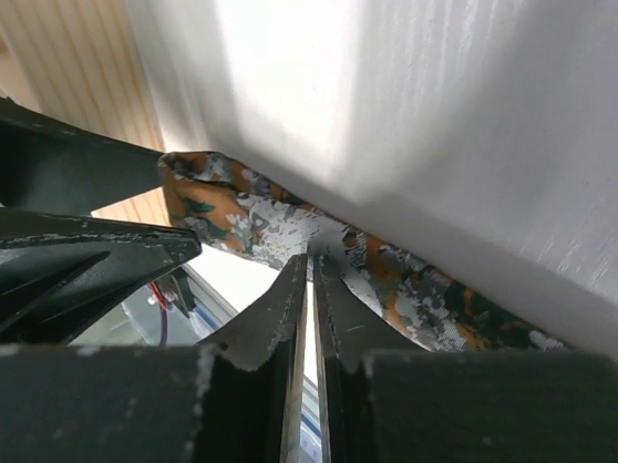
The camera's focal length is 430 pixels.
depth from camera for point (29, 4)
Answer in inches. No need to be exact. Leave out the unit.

7

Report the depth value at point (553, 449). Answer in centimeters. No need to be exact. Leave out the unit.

3

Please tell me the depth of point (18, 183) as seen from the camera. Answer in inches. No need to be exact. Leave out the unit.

8

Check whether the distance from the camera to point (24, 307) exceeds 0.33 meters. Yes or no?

no

